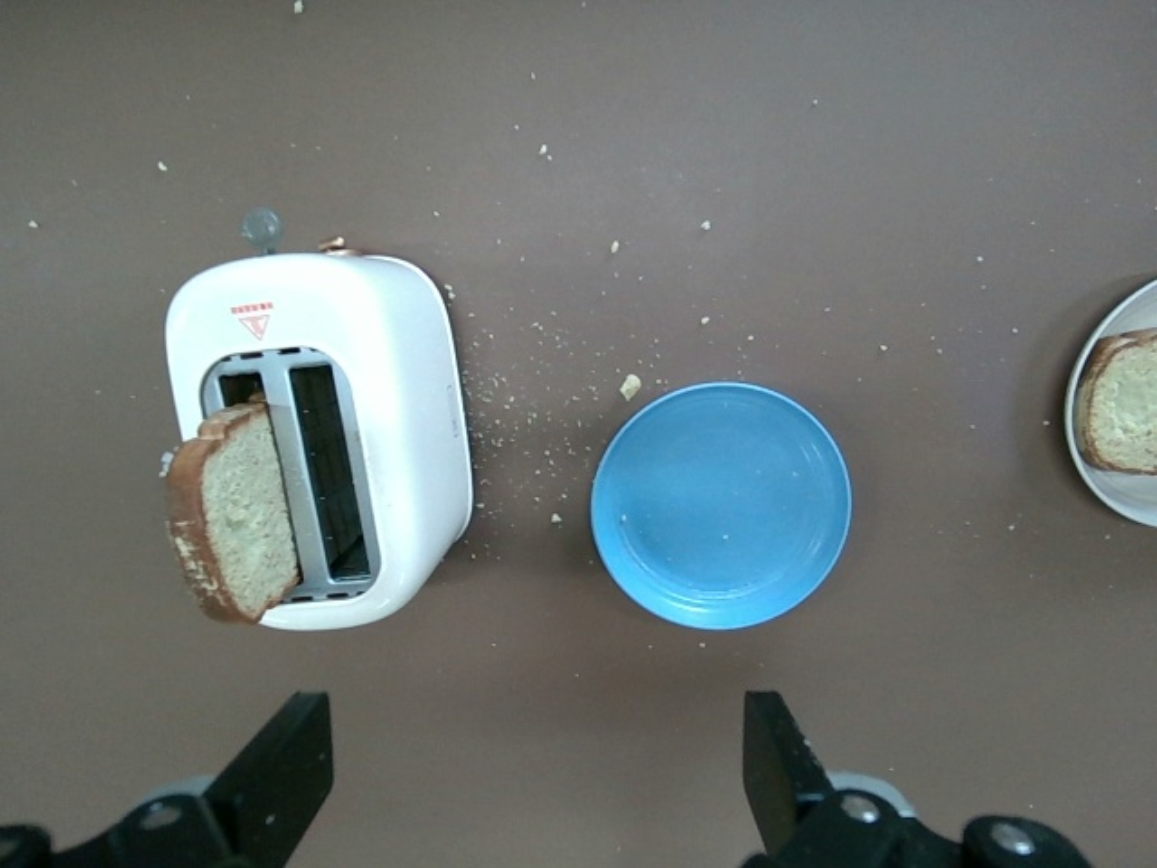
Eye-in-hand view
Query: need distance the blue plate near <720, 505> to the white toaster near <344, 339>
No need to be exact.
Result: About 0.31 m apart.
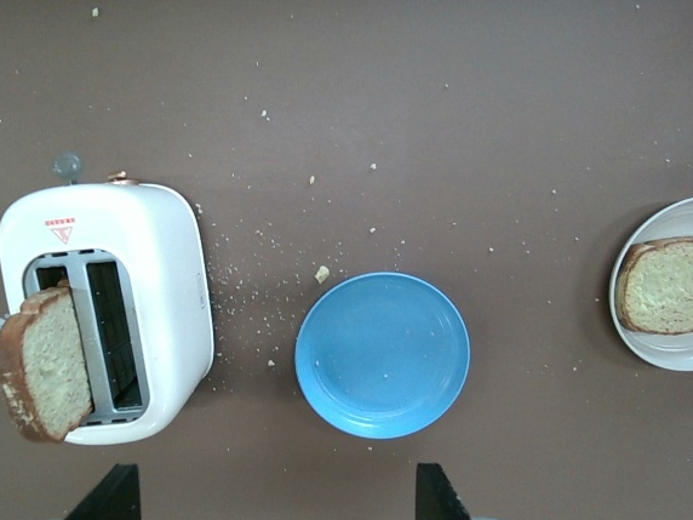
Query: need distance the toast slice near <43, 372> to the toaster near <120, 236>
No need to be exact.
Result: About 0.12 m apart.
